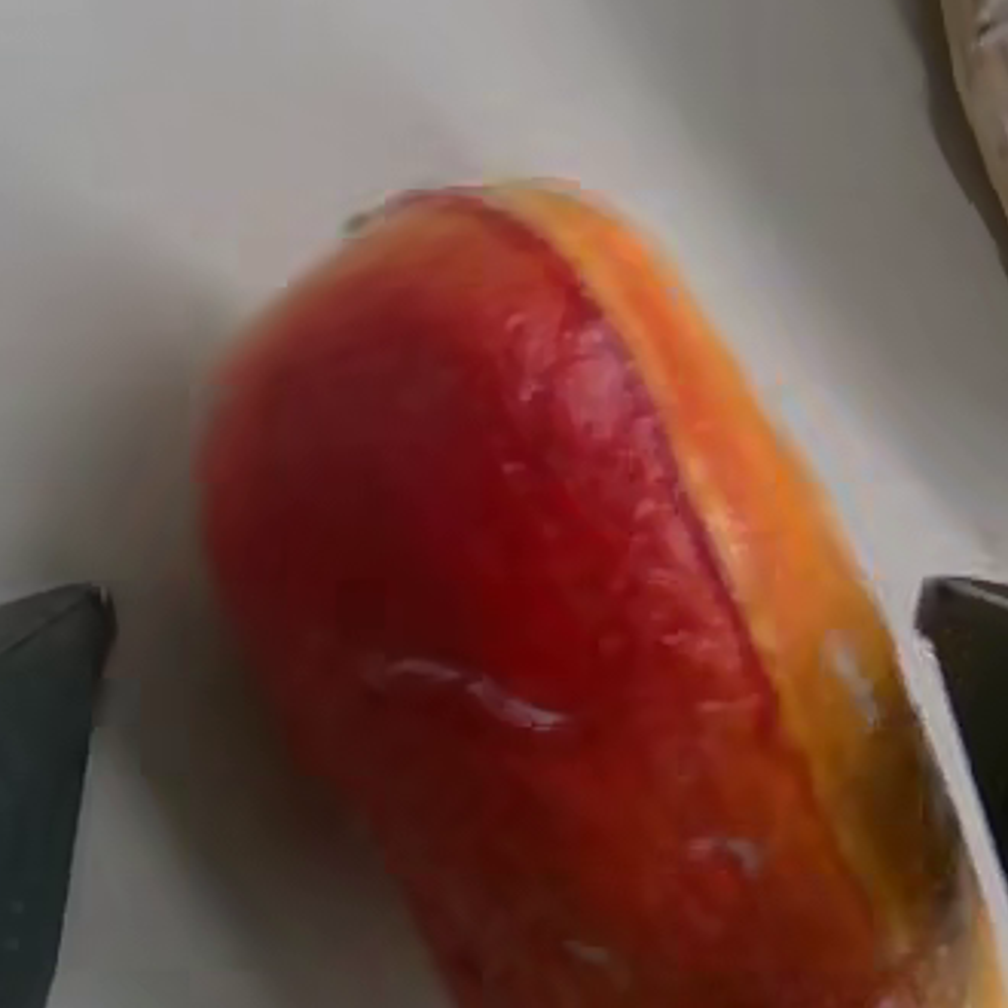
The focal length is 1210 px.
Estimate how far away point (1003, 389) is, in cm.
16.2
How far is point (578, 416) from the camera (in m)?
0.07
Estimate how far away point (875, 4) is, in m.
0.16
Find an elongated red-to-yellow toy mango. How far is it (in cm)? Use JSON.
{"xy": [551, 609], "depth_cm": 7.6}
